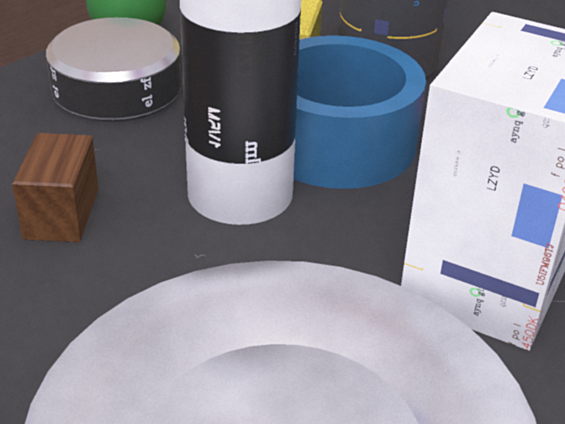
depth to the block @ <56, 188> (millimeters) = 461
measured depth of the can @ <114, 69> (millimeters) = 562
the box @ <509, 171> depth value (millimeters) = 382
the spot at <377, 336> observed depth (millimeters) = 421
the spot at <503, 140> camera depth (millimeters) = 376
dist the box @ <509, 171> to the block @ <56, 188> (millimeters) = 223
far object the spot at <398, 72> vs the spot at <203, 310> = spot at <398, 72>
